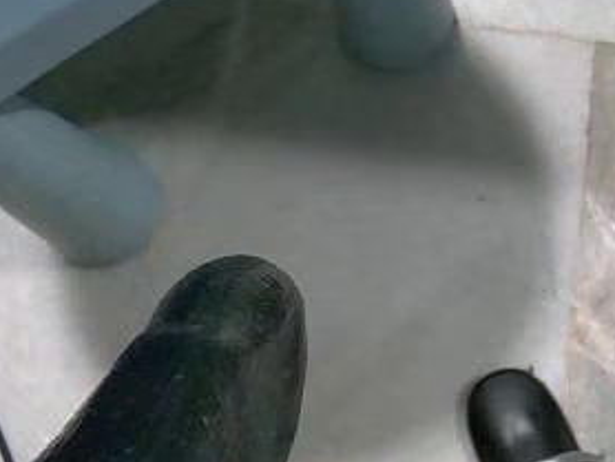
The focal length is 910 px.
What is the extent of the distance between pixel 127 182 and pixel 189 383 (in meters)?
0.597

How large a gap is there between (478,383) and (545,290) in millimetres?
85

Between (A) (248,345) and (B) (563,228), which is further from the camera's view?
(B) (563,228)

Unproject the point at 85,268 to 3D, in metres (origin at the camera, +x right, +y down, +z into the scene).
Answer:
(-0.165, 0.028, 0.718)

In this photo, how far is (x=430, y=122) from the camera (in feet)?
2.230

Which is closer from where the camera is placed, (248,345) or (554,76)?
(248,345)

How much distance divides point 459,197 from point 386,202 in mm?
55

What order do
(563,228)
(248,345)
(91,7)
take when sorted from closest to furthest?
(248,345) → (91,7) → (563,228)

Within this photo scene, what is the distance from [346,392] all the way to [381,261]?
9.9 cm

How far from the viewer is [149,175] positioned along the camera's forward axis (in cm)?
69.0

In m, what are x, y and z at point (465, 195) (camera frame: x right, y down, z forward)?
(0.120, -0.027, 0.666)

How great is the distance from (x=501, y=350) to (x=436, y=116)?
0.184 meters

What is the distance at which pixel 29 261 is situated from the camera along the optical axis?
729mm

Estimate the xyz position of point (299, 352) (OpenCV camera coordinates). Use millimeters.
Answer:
(-1, 14, 101)

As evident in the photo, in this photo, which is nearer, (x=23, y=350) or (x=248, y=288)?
(x=248, y=288)

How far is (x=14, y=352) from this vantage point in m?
0.721

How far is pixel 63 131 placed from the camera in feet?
1.881

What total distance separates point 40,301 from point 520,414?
37.3cm

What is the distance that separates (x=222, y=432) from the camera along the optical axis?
2.84 inches

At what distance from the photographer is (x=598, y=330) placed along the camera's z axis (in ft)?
2.080

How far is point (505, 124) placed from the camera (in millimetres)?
669

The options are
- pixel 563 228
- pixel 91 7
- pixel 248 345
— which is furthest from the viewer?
pixel 563 228

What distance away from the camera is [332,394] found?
663mm
